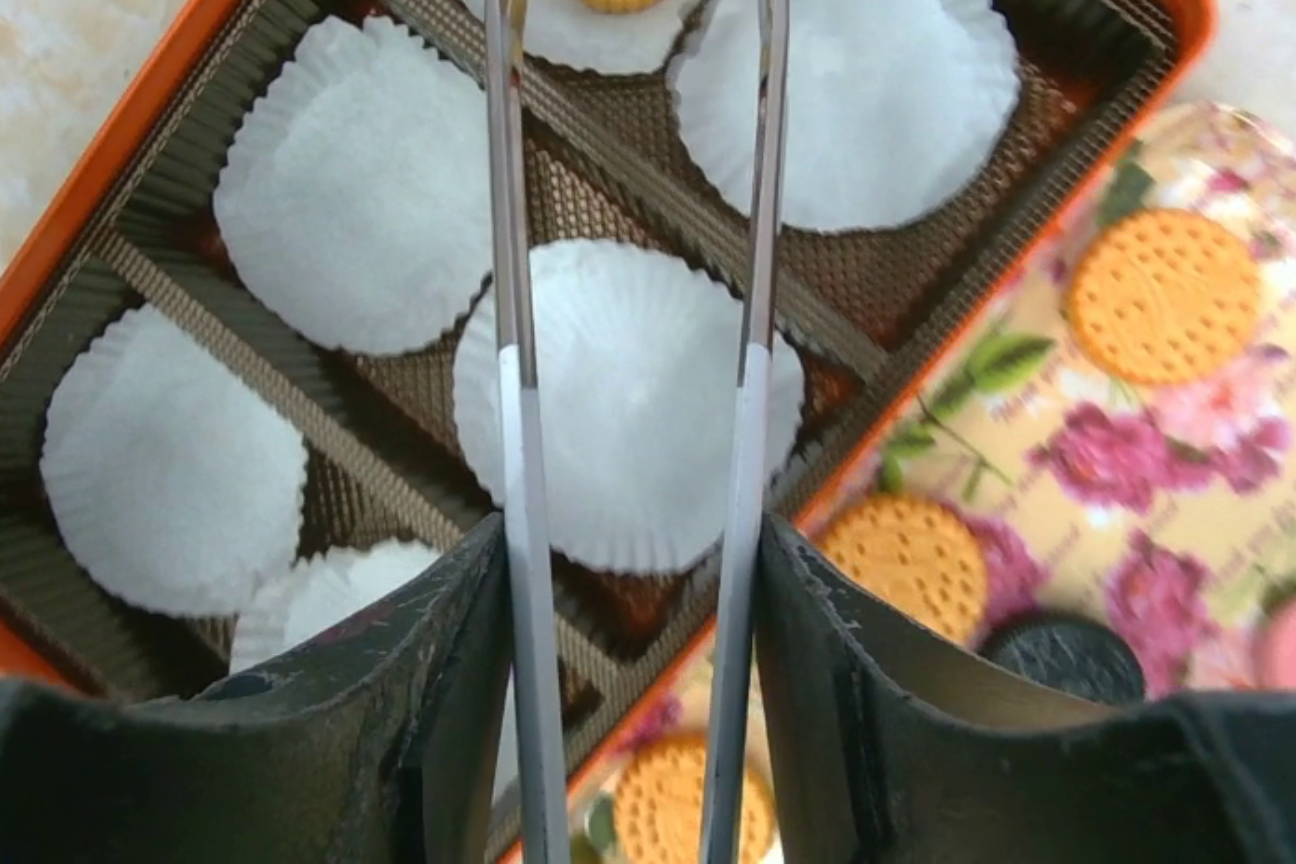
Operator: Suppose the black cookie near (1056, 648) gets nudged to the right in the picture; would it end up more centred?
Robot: no
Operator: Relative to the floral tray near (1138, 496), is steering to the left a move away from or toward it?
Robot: away from
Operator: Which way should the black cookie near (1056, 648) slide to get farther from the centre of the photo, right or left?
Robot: right
